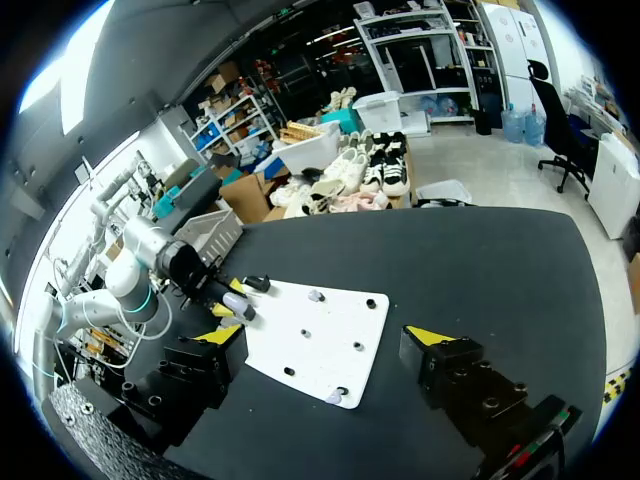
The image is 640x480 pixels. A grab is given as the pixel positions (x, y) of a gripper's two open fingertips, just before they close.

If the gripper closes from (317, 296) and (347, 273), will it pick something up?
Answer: No

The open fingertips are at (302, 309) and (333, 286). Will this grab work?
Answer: Yes

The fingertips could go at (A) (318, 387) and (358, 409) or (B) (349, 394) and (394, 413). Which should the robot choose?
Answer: A

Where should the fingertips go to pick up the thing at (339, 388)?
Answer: [[326, 389], [352, 401]]

